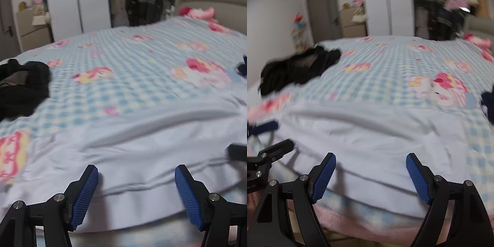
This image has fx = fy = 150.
Give me the range from the camera to the pale lilac garment at x=151, y=137. In centimeters, please. -> 16.6 cm
In this picture, how far from the camera is the bed at x=139, y=46 in centimeters? -> 64.9 cm
What's the camera's distance to the surface at x=16, y=91 in centimeters? -> 28.9 cm
